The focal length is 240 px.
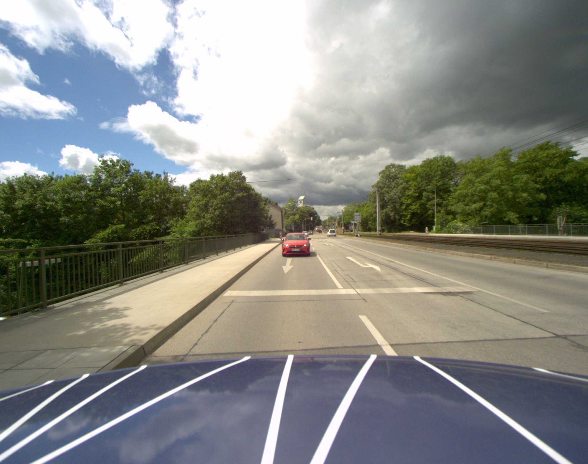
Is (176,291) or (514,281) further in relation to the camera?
(514,281)

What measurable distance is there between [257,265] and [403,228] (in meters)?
56.1

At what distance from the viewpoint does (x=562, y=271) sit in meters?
8.12

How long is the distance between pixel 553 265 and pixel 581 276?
120 centimetres

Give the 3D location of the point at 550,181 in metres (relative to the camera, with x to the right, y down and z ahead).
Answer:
(39.90, -7.79, 38.46)

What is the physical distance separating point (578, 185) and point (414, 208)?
2337cm

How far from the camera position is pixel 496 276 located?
26.8 feet

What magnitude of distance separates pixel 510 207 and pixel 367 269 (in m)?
37.3

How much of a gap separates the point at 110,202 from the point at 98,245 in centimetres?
922

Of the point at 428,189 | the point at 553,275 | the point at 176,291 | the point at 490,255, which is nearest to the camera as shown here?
the point at 176,291

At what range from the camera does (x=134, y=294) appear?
20.6ft

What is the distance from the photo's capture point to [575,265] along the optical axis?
876 centimetres

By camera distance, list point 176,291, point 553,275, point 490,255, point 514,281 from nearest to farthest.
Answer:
point 176,291 < point 514,281 < point 553,275 < point 490,255

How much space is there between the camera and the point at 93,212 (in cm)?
2893

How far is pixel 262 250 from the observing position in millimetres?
19658

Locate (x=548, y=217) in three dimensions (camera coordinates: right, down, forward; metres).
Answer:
(37.85, -2.10, 36.79)

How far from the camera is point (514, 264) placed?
9.80 meters

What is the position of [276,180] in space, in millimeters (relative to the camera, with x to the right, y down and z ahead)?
(-3081, -8854, 42214)

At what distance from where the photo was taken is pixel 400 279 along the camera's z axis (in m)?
8.34

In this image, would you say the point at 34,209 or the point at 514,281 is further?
the point at 34,209

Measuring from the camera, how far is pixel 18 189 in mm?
26694

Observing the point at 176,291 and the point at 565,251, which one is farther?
the point at 565,251

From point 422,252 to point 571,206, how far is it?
37669mm
